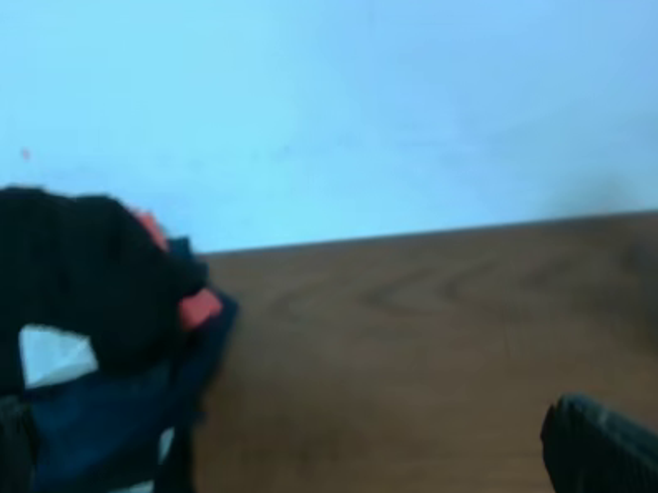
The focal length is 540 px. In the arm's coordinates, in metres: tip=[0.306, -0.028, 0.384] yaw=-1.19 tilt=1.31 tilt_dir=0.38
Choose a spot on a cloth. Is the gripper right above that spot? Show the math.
Cloth: pixel (50, 263)
Where the gripper would land: below the picture
Gap right in the picture: about -0.203 m
Gap up in the picture: about 0.278 m
Picture right, in the arm's axes = (cos(yaw), sin(yaw)) = (cos(-1.19), sin(-1.19)) = (0.372, -0.928)
Picture up, in the arm's axes = (-sin(yaw), cos(yaw)) = (0.928, 0.372)
Move = gap right * picture right + gap up * picture up = -0.203 * (0.372, -0.928) + 0.278 * (0.928, 0.372) = (0.182, 0.292) m
Target = tip + move = (0.306, -0.028) + (0.182, 0.292) = (0.488, 0.264) m
Distance to move = sqrt(0.182^2 + 0.292^2) = 0.344 m
Lined up (within 0.02 m)? 0.344 >= 0.02, so no
